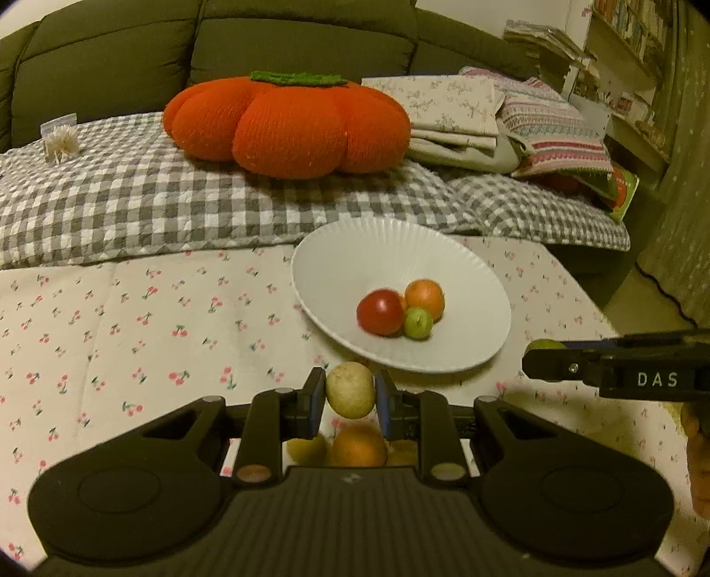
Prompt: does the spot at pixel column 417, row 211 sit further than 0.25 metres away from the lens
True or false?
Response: true

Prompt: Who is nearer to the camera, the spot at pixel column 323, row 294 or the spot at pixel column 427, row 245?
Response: spot at pixel column 323, row 294

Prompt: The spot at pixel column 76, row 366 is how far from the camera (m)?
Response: 0.206

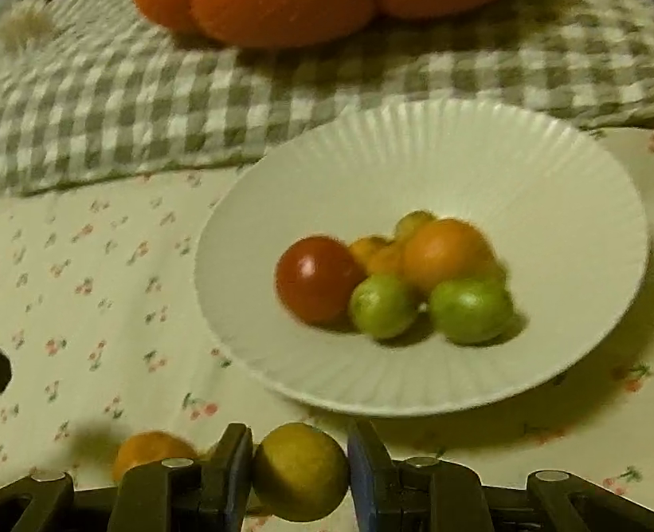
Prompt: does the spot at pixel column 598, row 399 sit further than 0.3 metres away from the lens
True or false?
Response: false

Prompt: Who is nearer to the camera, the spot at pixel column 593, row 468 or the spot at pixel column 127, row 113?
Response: spot at pixel column 593, row 468

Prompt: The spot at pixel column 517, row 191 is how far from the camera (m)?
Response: 0.300

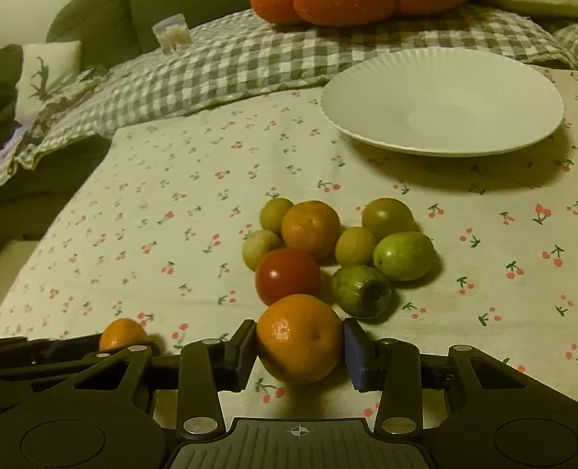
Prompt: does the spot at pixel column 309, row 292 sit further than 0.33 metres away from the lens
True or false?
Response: false

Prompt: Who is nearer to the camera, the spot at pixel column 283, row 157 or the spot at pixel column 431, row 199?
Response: spot at pixel column 431, row 199

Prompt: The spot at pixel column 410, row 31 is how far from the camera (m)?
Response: 0.350

